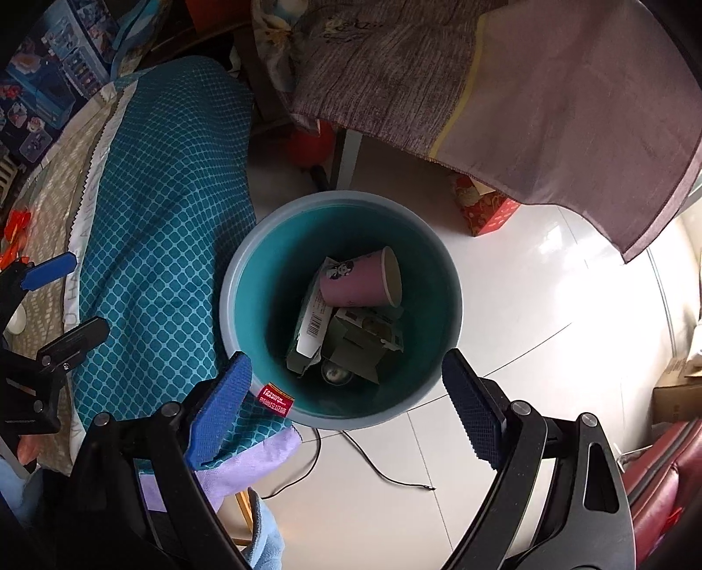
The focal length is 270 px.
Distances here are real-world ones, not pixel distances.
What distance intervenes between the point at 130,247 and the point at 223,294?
121 mm

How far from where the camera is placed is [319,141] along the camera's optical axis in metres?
0.683

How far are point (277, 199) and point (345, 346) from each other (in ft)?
1.915

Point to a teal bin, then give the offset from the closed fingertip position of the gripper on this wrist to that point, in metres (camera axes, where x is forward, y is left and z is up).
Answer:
(268, 263), offset (0.175, 0.094, 0.060)

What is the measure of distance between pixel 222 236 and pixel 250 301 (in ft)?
0.300

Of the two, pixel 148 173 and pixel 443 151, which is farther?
pixel 443 151

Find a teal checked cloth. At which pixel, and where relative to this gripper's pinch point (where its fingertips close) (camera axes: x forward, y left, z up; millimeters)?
(167,219), offset (96, 186, 102)

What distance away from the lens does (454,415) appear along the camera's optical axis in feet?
1.926

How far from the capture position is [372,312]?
33.5 centimetres

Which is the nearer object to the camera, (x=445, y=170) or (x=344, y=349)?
(x=344, y=349)

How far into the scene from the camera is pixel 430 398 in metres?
0.604

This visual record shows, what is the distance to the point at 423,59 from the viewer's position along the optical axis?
0.272 metres

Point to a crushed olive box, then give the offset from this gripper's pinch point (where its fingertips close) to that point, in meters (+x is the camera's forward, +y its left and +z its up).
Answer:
(360,347), offset (0.195, -0.014, -0.040)

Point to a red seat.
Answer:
[667, 474]

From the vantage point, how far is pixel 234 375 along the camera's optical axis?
94 millimetres

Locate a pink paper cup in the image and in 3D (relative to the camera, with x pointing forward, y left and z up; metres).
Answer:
(360, 281), at (0.300, -0.013, 0.003)

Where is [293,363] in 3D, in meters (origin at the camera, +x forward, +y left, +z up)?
(0.302, 0.064, -0.093)

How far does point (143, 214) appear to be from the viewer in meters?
0.231

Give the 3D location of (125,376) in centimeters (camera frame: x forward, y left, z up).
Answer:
(17.9, 21.0, -8.7)

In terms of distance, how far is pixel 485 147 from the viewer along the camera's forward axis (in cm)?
31.5

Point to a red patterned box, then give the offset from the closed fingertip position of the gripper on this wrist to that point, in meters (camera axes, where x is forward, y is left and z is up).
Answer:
[487, 211], offset (0.477, -0.354, 0.223)

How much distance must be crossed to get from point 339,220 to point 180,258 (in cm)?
17.5

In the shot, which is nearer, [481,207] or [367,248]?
[367,248]
